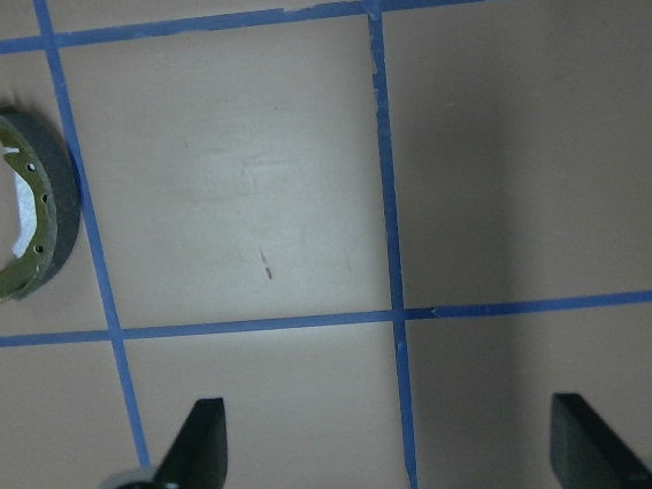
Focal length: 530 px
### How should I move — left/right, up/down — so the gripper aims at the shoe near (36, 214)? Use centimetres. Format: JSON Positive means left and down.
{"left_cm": 25.2, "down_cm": -2.9}

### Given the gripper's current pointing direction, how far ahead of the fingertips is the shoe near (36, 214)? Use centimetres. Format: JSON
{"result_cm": 25.5}

